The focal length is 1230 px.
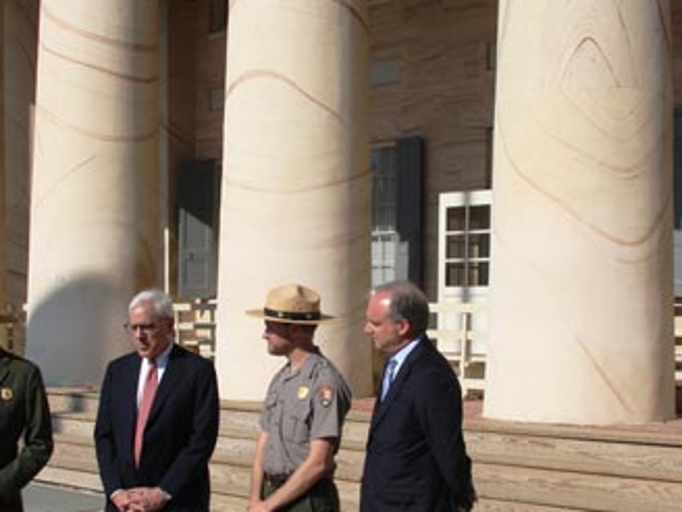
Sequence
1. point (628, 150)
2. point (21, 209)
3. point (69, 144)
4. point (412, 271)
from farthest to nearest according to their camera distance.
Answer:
point (21, 209), point (412, 271), point (69, 144), point (628, 150)

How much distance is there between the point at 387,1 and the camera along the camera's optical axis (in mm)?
17790

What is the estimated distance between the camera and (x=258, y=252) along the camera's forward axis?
433 inches

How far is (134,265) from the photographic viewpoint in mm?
13295

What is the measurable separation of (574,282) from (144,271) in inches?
231

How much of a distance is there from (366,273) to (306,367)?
5.99 m

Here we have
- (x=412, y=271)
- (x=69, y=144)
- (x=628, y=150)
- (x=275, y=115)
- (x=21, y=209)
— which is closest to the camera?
(x=628, y=150)

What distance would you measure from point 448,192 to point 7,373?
11637 millimetres

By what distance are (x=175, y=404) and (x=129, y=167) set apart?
26.8 feet

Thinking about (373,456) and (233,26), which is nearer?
(373,456)

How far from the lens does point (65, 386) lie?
13525 mm

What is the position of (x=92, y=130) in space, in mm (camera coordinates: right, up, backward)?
(-2623, 1327, -13070)

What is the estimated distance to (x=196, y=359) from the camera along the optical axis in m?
5.50

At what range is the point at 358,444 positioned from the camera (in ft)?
32.4

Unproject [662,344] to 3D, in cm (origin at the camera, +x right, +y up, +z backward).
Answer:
(240, -66, -915)

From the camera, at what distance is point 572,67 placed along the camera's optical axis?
9059 millimetres

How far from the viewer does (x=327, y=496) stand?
520 cm

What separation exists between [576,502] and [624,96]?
9.72 ft

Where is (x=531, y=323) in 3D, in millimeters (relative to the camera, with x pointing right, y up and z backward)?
(1432, -509, -9219)

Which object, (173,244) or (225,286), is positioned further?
(173,244)

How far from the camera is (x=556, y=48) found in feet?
29.9

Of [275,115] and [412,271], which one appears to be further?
[412,271]

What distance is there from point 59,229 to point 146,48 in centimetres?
218
